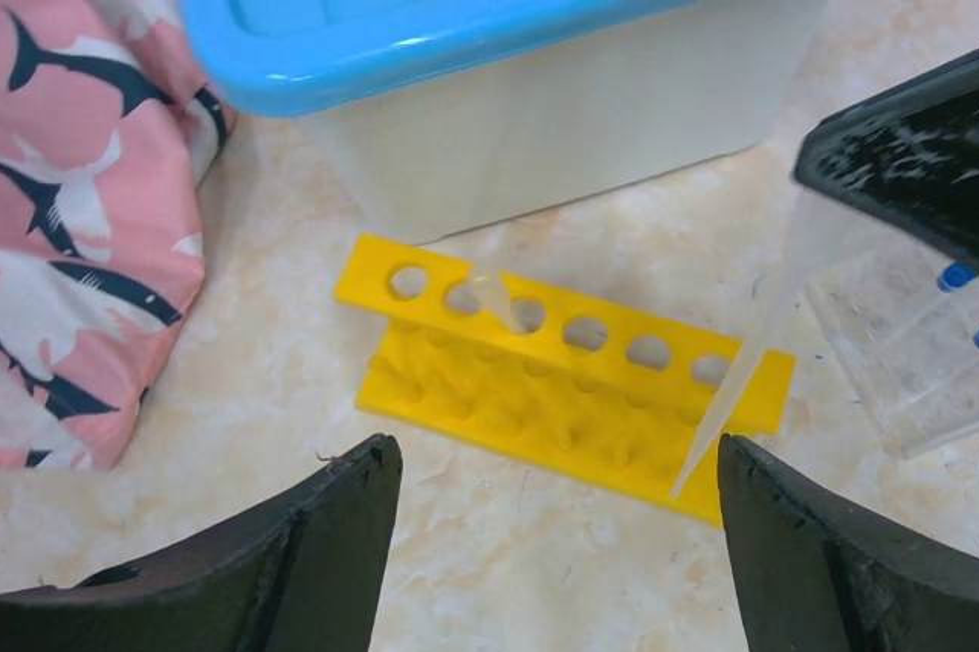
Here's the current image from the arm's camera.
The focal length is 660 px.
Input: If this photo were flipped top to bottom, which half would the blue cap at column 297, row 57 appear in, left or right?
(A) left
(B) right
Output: (A) left
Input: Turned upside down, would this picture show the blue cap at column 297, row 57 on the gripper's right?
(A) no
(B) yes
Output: (B) yes
